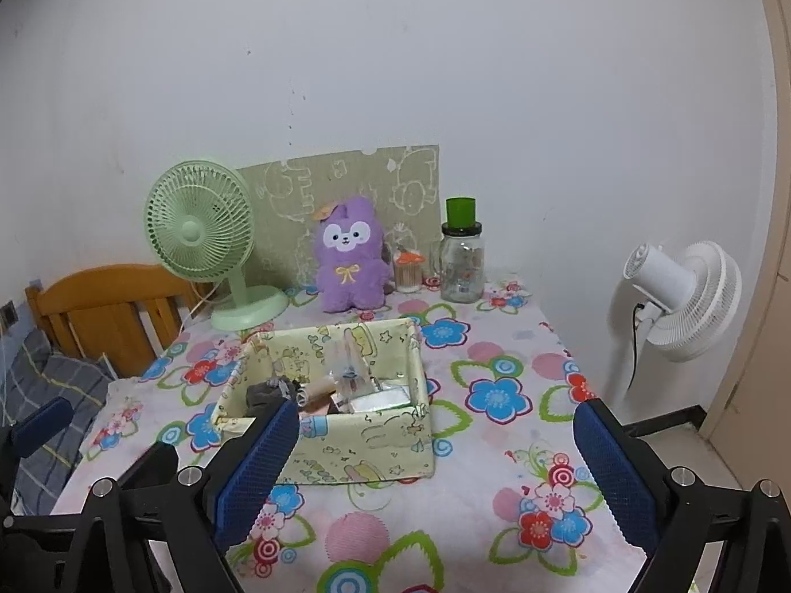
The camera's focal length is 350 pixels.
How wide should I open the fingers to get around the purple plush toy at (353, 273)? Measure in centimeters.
12.4cm
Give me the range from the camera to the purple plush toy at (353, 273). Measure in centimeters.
61.7cm
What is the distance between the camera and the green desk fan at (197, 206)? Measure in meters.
0.448m
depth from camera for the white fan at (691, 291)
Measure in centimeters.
60.8cm
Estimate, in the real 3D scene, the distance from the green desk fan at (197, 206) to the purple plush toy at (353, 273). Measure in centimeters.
30.0cm
